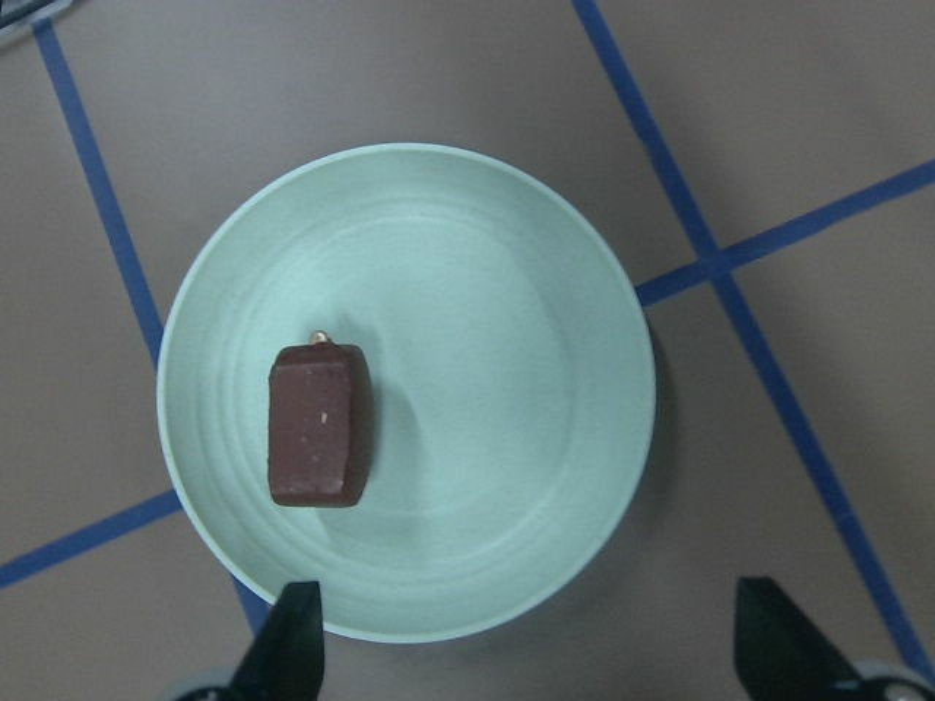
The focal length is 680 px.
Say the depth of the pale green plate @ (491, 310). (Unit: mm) The camera is 292 millimeters from the pale green plate @ (491, 310).
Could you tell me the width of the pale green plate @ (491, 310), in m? 0.197 meters
